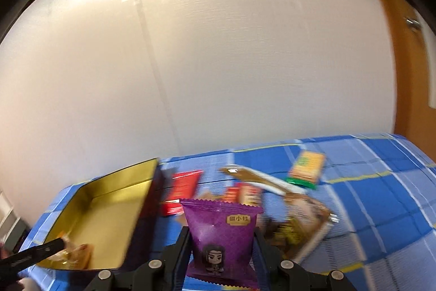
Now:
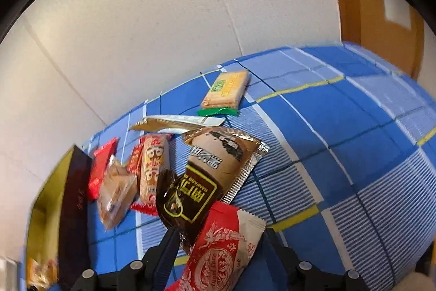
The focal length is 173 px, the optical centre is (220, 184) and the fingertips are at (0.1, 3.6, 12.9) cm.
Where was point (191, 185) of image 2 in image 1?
[294, 232]
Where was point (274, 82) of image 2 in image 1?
[341, 169]
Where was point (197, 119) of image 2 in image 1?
[285, 184]
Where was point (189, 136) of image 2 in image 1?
[289, 197]
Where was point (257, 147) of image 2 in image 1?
[328, 217]
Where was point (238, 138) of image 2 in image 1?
[321, 208]
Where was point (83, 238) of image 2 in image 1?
[148, 243]
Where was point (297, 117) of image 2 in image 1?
[355, 200]
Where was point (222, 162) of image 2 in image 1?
[312, 222]
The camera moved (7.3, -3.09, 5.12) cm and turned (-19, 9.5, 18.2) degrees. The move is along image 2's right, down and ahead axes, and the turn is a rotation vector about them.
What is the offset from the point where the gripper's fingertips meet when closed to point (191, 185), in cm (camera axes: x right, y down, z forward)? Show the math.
In image 1: (294, 232)
Lens distortion: too large to triangulate
Depth ≈ 13.6 cm
Right of the camera = (x − centre x) × depth ÷ focal length = (191 − 220) × 13.6 ÷ 173 = -2.3 cm
Down from the camera = (y − centre y) × depth ÷ focal length = (185 − 184) × 13.6 ÷ 173 = 0.1 cm
Offset = (right, down, depth) − fingertips = (-2.3, 0.1, 13.6) − (0.1, 3.6, 12.9) = (-2.4, -3.5, 0.7) cm
Would closing now pinch that exact spot? no
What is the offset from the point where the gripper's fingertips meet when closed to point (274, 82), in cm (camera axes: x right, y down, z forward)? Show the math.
In image 1: (341, 169)
Lens distortion: too large to triangulate
Depth ≈ 21.8 cm
Right of the camera ≈ 8.0 cm
Down from the camera ≈ -15.3 cm
Offset = (right, down, depth) − fingertips = (8.0, -15.3, 21.8) − (0.1, 3.6, 12.9) = (7.9, -18.9, 8.9) cm
Would closing now pinch that exact spot? no
